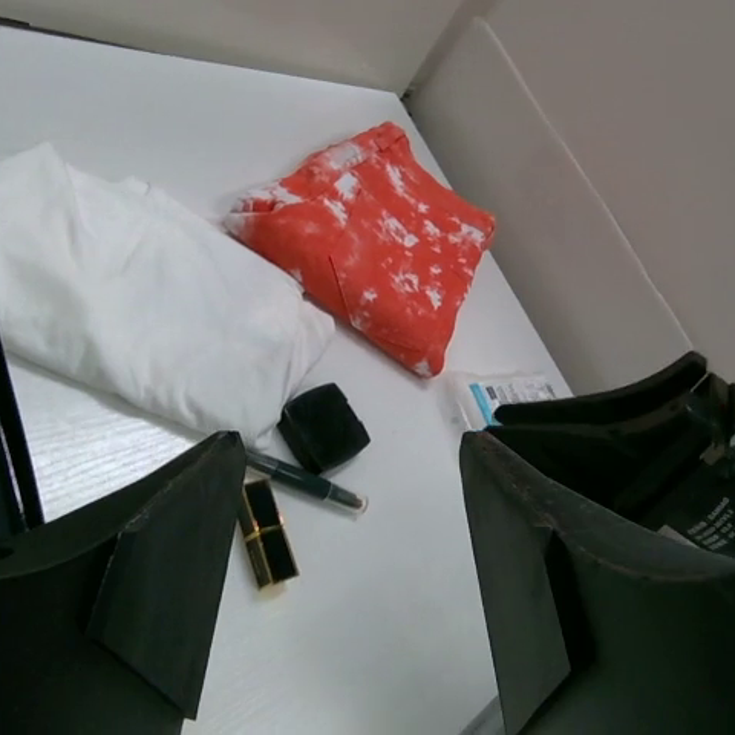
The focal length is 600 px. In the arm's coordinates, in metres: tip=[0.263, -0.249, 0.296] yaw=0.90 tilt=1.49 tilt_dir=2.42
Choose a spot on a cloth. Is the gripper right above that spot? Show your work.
Cloth: at (121, 291)
Where the gripper would land: (96, 633)
Error right in the picture ≈ -0.043 m, after correcting for the viewing angle (in raw pixels, the point is right of the landing spot)
Error up in the picture ≈ 0.229 m
Picture right, in the arm's axes = (cos(yaw), sin(yaw)) = (cos(0.90), sin(0.90)) = (0.622, 0.783)
Picture up, in the arm's axes = (-sin(yaw), cos(yaw)) = (-0.783, 0.622)
Move = error right · picture right + error up · picture up = -0.043 · (0.622, 0.783) + 0.229 · (-0.783, 0.622) = (-0.206, 0.109) m
New position = tip + move = (0.263, -0.249) + (-0.206, 0.109) = (0.057, -0.140) m
Distance to move = √((-0.206)² + 0.109²) = 0.233 m
Lined up (within 0.02 m)? 0.233 ≥ 0.02, so no
